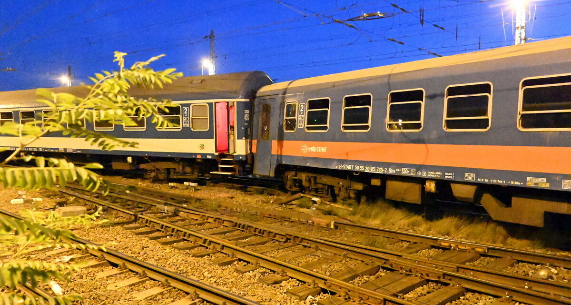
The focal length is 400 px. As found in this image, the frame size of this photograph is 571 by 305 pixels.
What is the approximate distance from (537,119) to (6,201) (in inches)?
506

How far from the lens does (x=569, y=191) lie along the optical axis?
602 centimetres

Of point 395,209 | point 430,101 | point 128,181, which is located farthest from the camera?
point 128,181

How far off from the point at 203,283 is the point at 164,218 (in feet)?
14.5

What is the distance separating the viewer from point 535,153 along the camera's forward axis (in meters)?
6.41

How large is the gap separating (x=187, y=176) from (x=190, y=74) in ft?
113

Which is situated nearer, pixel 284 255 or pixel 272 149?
pixel 284 255

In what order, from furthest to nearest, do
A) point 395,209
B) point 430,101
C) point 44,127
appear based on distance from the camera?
1. point 395,209
2. point 430,101
3. point 44,127

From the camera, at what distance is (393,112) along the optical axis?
845 centimetres

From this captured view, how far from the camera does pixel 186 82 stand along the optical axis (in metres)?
13.6

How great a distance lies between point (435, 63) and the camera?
26.0 feet

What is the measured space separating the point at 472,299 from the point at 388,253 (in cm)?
164

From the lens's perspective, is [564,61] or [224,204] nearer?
[564,61]

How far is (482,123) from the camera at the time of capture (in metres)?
7.11

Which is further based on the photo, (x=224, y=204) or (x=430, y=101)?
(x=224, y=204)

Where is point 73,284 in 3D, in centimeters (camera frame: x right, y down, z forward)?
(-283, 176, 539)

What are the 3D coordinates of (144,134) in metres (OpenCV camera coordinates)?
(-4.92, -0.62, 14.12)

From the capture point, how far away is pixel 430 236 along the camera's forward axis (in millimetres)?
7391

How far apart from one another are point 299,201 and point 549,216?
568cm

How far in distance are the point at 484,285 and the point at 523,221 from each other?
7.40 feet

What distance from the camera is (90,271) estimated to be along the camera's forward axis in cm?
588

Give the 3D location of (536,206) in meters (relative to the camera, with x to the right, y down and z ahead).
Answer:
(4.15, 0.89, 6.66)

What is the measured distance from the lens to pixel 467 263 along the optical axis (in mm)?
6305
